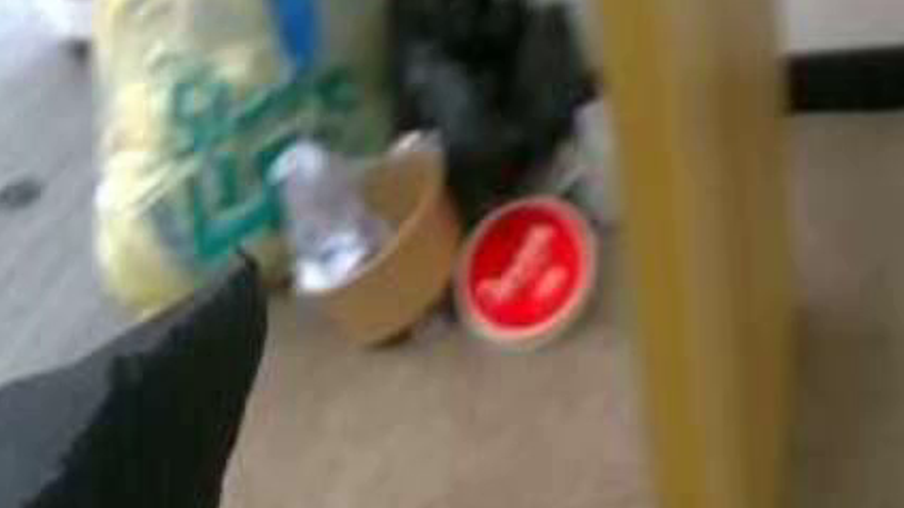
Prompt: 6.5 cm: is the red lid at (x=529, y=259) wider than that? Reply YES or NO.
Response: YES

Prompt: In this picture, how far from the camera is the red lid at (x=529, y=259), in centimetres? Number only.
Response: 89.3

